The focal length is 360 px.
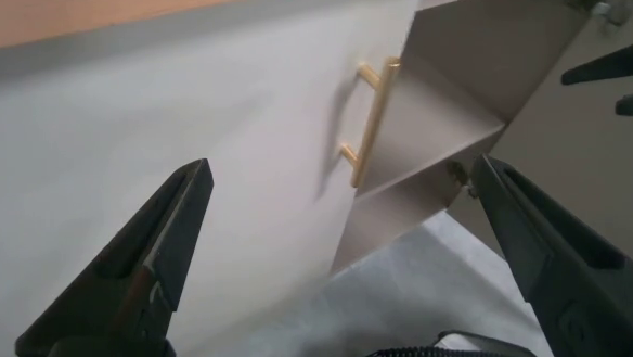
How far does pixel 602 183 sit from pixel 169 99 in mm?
693

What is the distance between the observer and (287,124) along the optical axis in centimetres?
28.6

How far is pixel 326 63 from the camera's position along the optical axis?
0.843ft

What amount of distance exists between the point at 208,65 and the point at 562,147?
2.113ft

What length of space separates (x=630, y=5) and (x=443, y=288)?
68.7 centimetres

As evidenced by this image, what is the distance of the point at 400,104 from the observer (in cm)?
68.3

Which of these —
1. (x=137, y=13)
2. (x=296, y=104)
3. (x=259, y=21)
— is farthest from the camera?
(x=296, y=104)

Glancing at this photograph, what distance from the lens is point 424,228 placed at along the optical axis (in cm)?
102.4

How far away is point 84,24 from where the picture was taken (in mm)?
138

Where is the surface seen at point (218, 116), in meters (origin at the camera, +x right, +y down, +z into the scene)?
(-0.066, -0.041, 0.238)

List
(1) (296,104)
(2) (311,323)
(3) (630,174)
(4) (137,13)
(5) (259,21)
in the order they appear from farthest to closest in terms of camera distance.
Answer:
(2) (311,323), (3) (630,174), (1) (296,104), (5) (259,21), (4) (137,13)

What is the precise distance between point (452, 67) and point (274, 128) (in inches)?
22.88

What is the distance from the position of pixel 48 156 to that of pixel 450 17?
0.708 metres

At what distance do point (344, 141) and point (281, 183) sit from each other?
0.250ft

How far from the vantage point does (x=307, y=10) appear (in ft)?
0.693

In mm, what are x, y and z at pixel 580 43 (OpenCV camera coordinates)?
(394, -201, 524)

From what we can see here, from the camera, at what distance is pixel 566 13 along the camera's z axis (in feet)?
1.704

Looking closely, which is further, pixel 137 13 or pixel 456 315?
pixel 456 315

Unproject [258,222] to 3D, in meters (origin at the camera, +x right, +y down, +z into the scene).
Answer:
(-0.064, 0.049, 0.390)

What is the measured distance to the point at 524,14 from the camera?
569 mm

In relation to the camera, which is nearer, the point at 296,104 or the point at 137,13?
the point at 137,13

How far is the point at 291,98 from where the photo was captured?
265 millimetres

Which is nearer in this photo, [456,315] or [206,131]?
[206,131]
